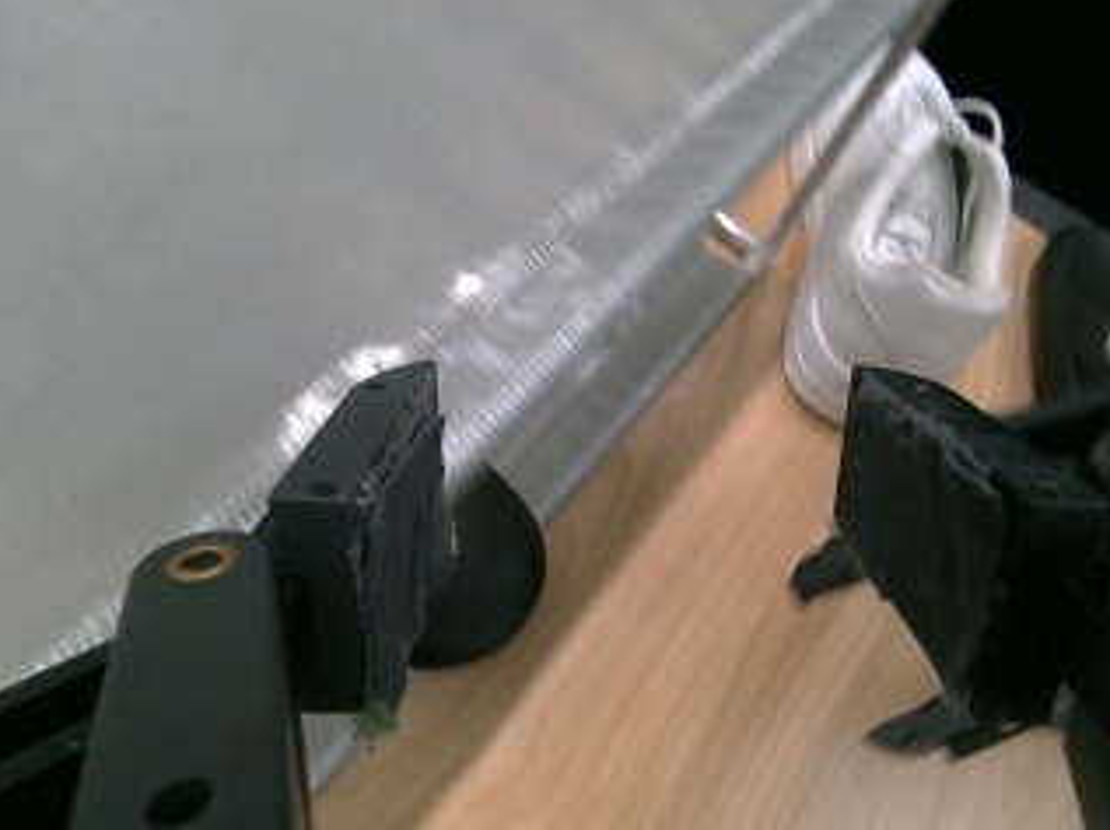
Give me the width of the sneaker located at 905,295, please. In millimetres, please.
167 millimetres
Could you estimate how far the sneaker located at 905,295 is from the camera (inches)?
13.1 inches
